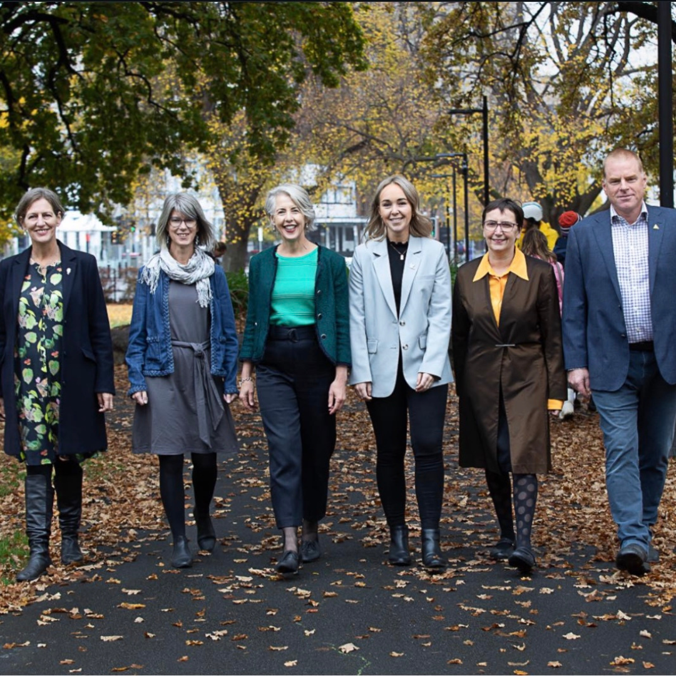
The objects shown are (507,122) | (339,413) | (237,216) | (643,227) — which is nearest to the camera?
(643,227)

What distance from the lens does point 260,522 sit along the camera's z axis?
26.6 feet

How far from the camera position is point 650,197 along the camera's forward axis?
138 feet

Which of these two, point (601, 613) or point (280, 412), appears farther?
point (280, 412)

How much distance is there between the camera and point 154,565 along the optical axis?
6.81 m

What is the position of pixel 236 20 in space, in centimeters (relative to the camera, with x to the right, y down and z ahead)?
(-160, -502, 1864)

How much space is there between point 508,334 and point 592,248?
66 cm

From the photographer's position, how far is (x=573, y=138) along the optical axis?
33656 mm

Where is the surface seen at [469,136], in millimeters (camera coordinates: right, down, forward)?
(2437, -3751, 21891)

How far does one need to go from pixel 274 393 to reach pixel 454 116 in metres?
34.4

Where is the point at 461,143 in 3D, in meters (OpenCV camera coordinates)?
(2.19, -3.44, 20.83)

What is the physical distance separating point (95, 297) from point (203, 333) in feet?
2.20

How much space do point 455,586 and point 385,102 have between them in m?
32.9

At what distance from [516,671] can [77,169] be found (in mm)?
16806

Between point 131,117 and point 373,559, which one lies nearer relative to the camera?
point 373,559

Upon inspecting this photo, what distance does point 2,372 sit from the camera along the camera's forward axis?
268 inches

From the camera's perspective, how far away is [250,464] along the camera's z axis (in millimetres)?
11117

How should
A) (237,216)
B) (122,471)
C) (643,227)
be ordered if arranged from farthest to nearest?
1. (237,216)
2. (122,471)
3. (643,227)

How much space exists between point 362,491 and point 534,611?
157 inches

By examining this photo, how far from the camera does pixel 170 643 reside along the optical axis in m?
5.16

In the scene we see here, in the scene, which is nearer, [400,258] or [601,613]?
[601,613]

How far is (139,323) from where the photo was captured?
6.84 meters

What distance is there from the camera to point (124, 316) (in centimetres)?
3584
